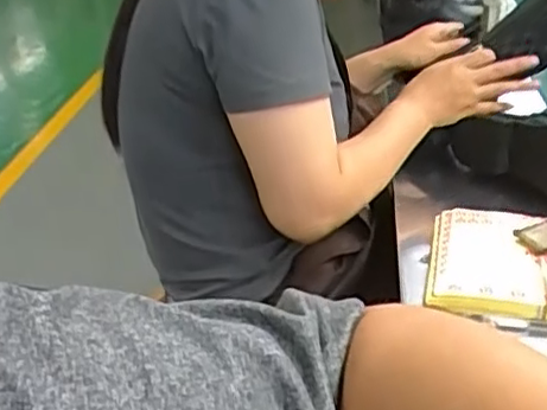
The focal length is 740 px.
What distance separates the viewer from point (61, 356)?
19.4cm

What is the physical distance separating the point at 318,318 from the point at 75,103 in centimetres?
260.4

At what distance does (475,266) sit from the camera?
768 mm

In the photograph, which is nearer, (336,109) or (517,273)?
(517,273)

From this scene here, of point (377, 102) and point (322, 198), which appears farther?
point (377, 102)

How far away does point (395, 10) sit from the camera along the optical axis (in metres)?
1.721

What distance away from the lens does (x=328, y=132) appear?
2.561 ft

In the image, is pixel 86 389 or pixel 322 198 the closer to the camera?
pixel 86 389

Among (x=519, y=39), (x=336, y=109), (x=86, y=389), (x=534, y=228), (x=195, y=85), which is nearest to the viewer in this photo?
(x=86, y=389)

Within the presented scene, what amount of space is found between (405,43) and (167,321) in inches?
37.07

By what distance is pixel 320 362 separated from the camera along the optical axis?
25.5 centimetres

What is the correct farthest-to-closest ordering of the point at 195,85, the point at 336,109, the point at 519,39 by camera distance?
1. the point at 519,39
2. the point at 336,109
3. the point at 195,85

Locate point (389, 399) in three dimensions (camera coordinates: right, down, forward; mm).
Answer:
(38, 64, 242)

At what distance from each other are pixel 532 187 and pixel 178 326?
2.480 feet

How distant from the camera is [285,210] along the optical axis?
803 mm

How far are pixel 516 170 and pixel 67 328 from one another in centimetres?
78.9

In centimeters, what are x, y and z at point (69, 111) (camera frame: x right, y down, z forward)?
(-76.7, -35.0, 277.3)

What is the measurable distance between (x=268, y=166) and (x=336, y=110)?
17.3 cm

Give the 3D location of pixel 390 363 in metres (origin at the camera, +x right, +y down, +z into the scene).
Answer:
(0.040, 0.054, 0.251)

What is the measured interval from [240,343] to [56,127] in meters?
2.738

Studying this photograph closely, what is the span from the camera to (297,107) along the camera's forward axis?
0.734 meters

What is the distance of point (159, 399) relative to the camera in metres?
0.205

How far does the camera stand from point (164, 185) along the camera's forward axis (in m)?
0.846
